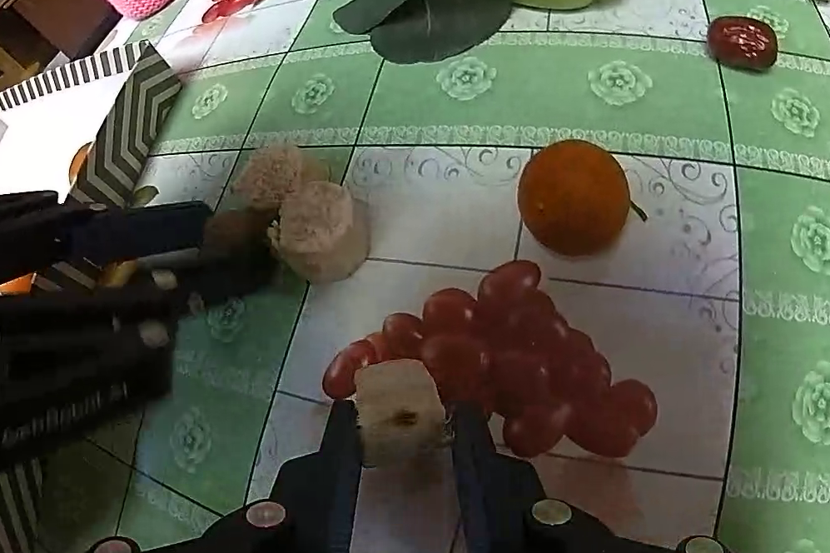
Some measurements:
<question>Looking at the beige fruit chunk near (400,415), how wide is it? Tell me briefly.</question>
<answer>Edge to edge, the beige fruit chunk near (400,415) spans 0.8 inches.</answer>
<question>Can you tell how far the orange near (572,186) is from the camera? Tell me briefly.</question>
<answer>In camera coordinates, the orange near (572,186) has a depth of 4.8 inches.</answer>
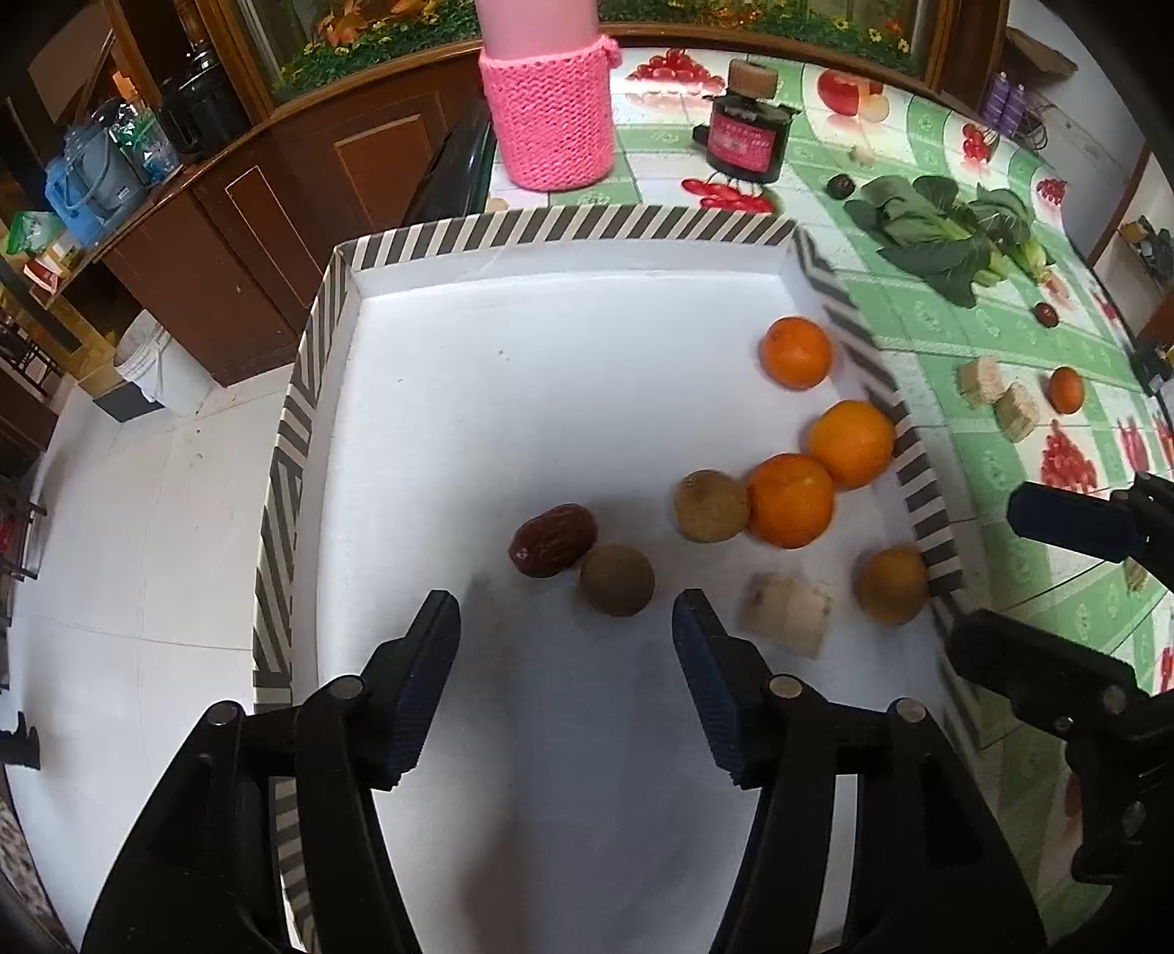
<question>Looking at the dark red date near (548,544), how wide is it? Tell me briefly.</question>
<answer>Edge to edge, the dark red date near (548,544) spans 0.7 inches.</answer>
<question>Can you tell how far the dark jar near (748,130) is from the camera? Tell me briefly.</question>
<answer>In camera coordinates, the dark jar near (748,130) has a depth of 8.3 inches.</answer>
